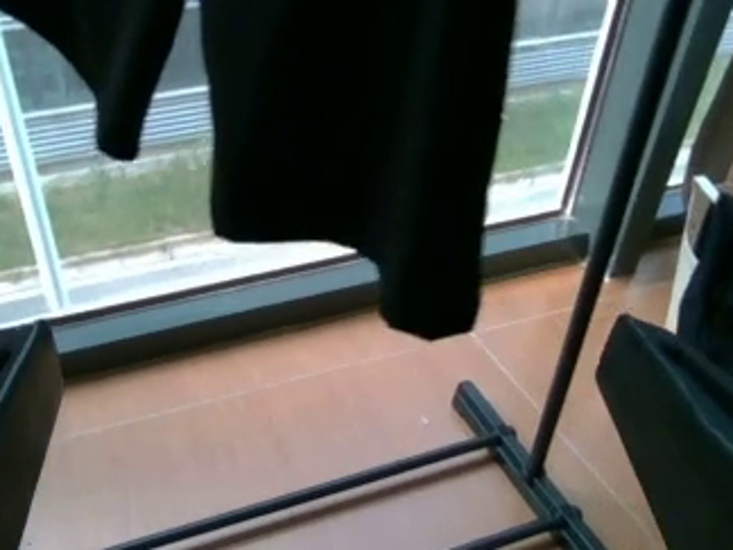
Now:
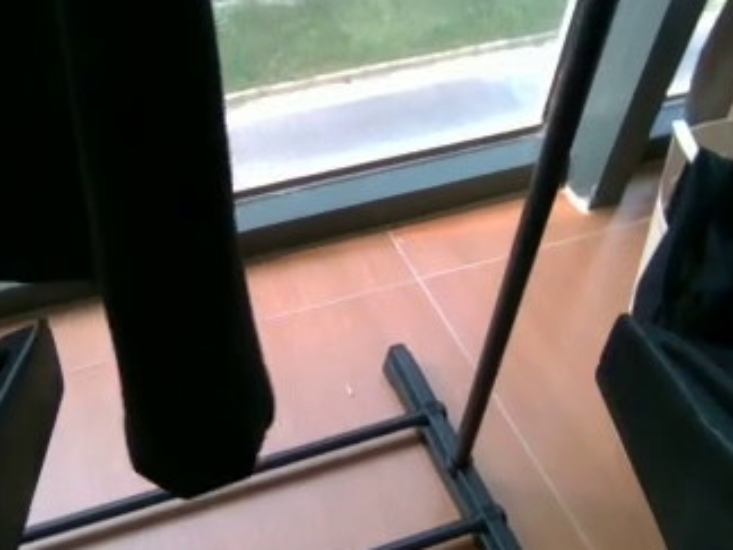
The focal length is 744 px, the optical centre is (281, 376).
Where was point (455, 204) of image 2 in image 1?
[497, 272]
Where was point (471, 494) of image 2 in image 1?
[548, 497]
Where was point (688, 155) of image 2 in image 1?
[712, 198]
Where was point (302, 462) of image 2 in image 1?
[392, 479]
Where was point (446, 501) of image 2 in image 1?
[523, 506]
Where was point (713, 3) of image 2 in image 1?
[696, 110]
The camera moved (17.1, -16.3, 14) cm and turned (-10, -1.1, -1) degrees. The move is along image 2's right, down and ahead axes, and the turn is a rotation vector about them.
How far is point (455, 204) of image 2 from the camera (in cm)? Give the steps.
Match in image 1: (497, 272)
Lens distortion: small
With the camera's turn undone = (497, 272) rotated by (10, 1.1, 1) degrees = (525, 138)
Shift in x = 525 - 455 = 70 px
Pixels from centre = 525 - 281 = 244 px
Depth = (focal length * move right - pixels from centre * move ahead) / shift = (744 * 17.1 - 244 * 14) / 70 = (12722.4 - 3416) / 70 = 9306.4 / 70 = 132.9 cm
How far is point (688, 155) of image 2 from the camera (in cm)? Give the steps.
Match in image 1: (712, 198)
Lens distortion: small
With the camera's turn undone = (712, 198) rotated by (10, 1.1, 1) degrees = (762, 59)
Shift in y = 59 - 155 = -96 px
Pixels from centre = 59 - 376 = -317 px
Depth = (focal length * move down - pixels from centre * move ahead) / shift = (744 * (-16.3) - (-317) * 14) / (-96) = (-12127.2 - (-4438)) / (-96) = -7689.2 / (-96) = 80.1 cm
